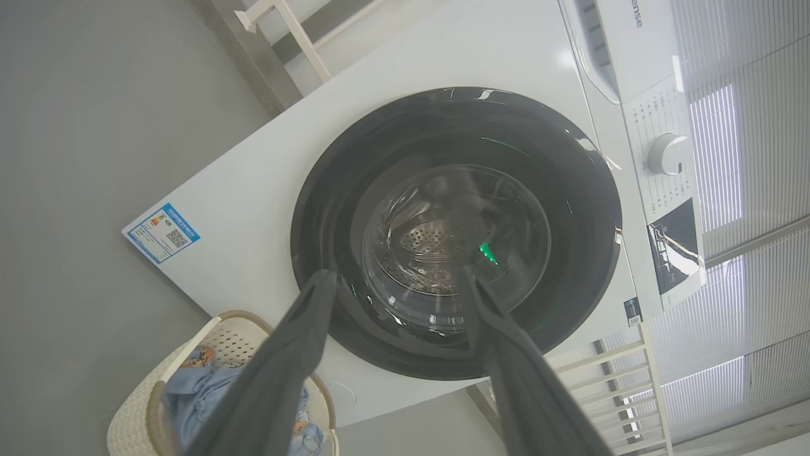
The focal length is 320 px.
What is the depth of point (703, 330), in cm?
125.8
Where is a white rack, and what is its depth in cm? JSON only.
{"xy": [626, 393], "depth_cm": 146.9}
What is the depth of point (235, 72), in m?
0.96
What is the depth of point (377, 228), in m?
0.46
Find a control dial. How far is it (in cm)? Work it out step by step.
Location: (667, 154)
Endpoints: (667, 175), (671, 133)
Span in pixels = sqrt((671 - 667)^2 + (175 - 133)^2) = 42 px
Actual span: about 5.2 cm
Distance from the camera = focal length * actual span / span in pixels = 320 * 5.2 / 42 = 39.6 cm
